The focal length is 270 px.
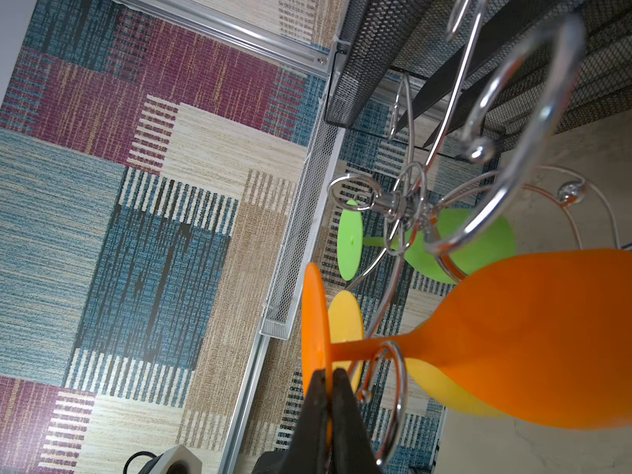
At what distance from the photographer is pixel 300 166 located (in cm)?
56.5

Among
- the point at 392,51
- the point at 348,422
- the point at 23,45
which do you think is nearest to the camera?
the point at 348,422

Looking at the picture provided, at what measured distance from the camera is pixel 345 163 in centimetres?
57.1

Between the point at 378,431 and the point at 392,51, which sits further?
the point at 378,431

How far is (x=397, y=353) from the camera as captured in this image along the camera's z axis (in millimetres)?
111

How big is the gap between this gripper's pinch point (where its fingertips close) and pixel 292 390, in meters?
0.535

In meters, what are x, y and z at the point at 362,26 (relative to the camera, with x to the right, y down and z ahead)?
(0.043, -0.179, 0.239)

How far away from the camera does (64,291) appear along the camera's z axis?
1.664 feet

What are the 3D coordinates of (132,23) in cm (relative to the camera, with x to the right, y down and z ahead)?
(-34.7, -37.9, 51.8)

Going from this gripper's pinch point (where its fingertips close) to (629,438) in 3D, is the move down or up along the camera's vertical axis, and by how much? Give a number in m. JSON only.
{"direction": "down", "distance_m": 0.146}

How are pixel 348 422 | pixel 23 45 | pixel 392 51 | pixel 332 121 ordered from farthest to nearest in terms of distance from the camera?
pixel 23 45 > pixel 332 121 > pixel 392 51 > pixel 348 422

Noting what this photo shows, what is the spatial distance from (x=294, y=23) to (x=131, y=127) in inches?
13.90

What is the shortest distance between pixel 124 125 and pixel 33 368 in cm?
44.1

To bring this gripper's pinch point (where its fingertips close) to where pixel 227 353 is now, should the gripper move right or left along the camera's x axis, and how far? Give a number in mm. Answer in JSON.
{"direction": "left", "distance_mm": 182}

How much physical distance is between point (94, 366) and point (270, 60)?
646mm

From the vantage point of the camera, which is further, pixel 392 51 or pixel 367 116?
pixel 367 116

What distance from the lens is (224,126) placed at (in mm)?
540

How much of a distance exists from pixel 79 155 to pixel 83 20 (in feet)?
0.764

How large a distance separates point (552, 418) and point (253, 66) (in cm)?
63.3

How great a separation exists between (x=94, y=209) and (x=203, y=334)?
29.6cm

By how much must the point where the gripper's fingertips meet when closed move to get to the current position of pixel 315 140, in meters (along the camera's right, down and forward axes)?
(-0.004, -0.221, 0.410)

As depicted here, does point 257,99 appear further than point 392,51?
Yes

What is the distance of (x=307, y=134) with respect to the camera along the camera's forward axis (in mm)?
565

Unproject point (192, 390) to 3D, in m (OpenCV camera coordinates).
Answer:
(-0.241, 0.281, 0.539)

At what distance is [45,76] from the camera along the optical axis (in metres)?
0.499

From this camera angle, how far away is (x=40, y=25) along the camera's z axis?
49.9 centimetres

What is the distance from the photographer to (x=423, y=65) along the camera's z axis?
465 millimetres
